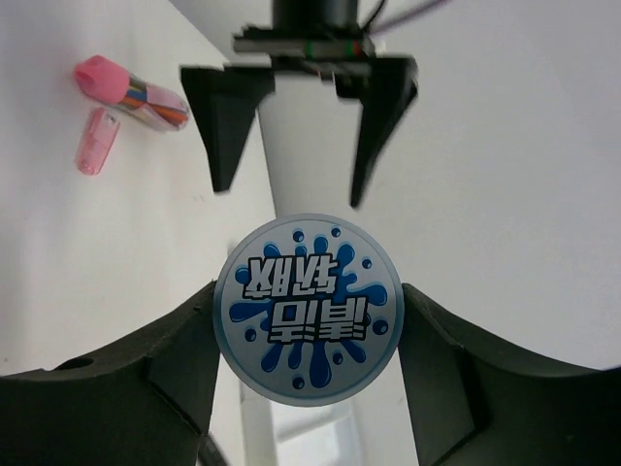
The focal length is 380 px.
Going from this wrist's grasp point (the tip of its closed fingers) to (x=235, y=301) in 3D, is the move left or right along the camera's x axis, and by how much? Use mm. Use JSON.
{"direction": "left", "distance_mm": 23}

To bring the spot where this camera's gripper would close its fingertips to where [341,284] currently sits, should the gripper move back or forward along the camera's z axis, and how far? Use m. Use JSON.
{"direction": "back", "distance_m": 0.029}

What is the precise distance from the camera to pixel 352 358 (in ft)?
0.38

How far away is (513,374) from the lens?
6.3cm

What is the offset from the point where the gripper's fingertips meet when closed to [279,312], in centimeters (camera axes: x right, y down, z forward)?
(-0.9, 0.1, -3.1)

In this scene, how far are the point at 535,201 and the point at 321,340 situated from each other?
0.63 m

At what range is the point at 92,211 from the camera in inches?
14.28

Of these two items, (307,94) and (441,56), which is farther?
(307,94)

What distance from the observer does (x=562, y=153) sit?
628mm

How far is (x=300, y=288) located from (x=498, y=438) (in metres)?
0.07

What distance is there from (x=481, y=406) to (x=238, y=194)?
0.59m

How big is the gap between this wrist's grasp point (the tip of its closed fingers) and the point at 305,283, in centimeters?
3.0

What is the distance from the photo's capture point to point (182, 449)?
0.10 meters

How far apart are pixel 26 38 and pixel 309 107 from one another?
0.58 meters

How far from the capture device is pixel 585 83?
63.7 cm

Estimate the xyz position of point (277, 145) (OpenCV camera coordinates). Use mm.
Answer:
(-93, -211, 872)

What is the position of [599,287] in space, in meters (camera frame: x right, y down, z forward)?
(0.424, 0.075, 0.568)

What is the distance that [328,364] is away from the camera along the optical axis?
0.376ft

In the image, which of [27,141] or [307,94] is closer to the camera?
[27,141]

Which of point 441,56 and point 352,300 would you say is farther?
point 441,56

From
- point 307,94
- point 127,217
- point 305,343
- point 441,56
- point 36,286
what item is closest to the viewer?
point 305,343

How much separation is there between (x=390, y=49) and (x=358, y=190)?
0.71 metres

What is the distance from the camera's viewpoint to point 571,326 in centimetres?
57.1

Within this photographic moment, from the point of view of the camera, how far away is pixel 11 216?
29.3cm

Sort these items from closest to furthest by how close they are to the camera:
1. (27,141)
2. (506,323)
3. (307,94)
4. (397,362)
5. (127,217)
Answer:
(27,141), (127,217), (506,323), (397,362), (307,94)

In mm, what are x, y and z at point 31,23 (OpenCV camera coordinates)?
(-275, -206, 364)

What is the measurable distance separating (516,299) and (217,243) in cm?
47.5
